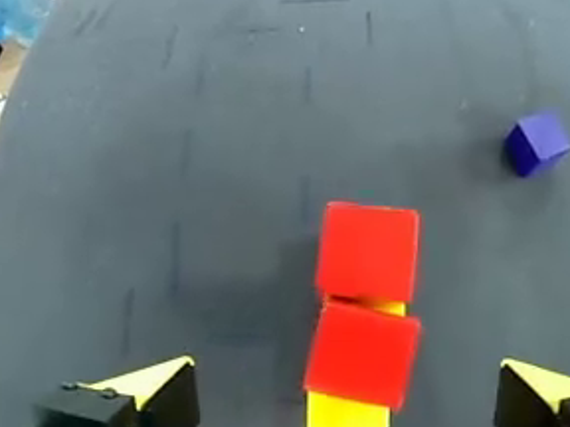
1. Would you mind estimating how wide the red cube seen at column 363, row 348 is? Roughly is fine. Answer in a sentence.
My estimate is 31 millimetres.
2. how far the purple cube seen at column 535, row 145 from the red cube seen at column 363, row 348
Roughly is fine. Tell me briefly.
Straight line: 187 millimetres.
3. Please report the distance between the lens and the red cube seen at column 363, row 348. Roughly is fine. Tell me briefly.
124 millimetres.
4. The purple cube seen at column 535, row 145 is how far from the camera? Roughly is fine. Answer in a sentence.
I'd say 244 millimetres.
